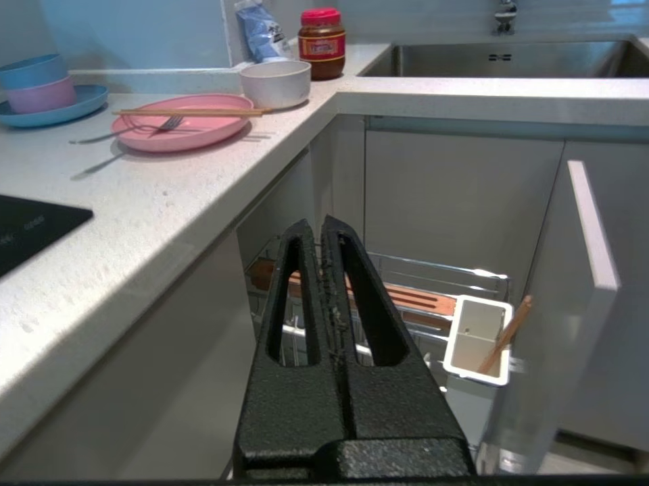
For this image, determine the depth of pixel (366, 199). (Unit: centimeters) Depth: 85.6 centimeters.
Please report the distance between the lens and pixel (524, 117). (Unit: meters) Depth: 0.676 meters.
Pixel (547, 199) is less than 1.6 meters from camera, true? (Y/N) Y
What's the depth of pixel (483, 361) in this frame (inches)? The camera is 24.5 inches from pixel (483, 361).
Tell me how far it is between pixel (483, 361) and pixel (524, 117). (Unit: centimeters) I get 35.9 centimeters.
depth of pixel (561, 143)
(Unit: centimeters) 69.7 centimeters or so.
